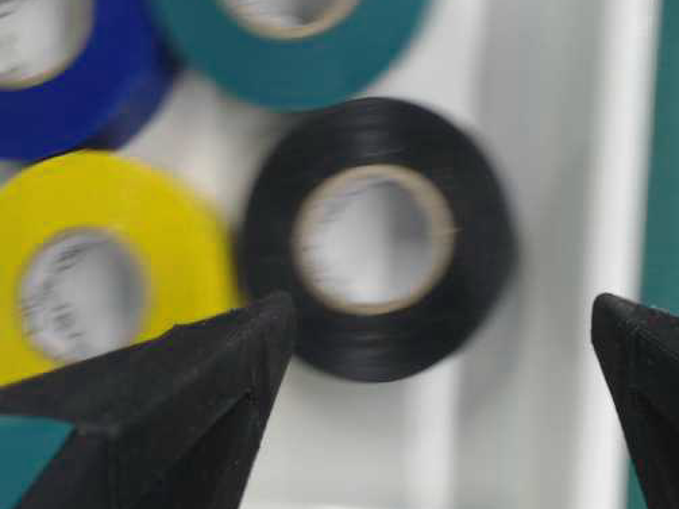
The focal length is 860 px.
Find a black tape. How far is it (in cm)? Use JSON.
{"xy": [475, 238], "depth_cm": 20.2}
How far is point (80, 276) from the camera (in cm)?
23.3
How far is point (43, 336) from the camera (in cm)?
22.8
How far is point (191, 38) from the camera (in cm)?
21.1
